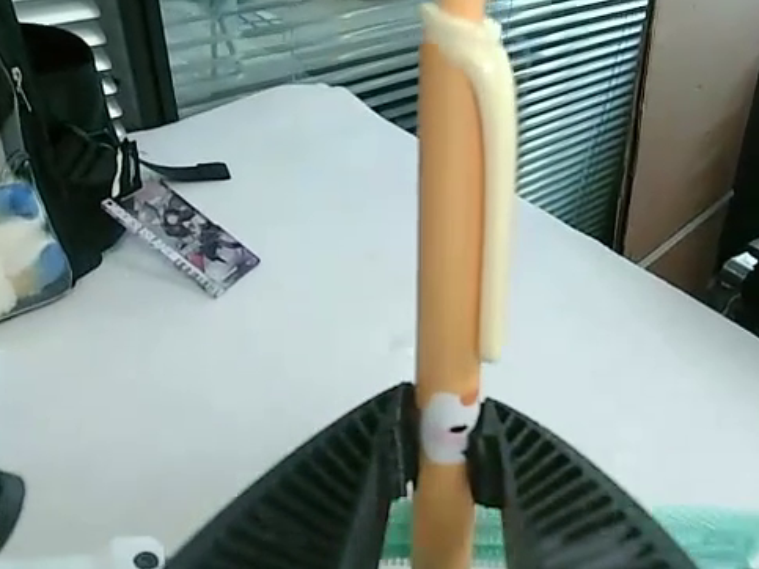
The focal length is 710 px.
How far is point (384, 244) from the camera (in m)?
0.552
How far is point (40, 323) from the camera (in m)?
0.456
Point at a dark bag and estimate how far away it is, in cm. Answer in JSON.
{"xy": [40, 154], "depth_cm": 42.3}
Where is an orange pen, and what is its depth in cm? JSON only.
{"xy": [448, 201], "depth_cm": 11.4}
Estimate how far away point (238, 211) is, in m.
0.569
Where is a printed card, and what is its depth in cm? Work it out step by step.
Pixel: (181, 241)
Edges: (134, 195), (237, 279)
Apparent size = √((237 − 134)² + (279 − 195)²) = 133 px
Physical size ≈ 9.4 cm
Depth = focal length × physical size ÷ apparent size = 710 × 9.4 ÷ 133 = 50.2 cm
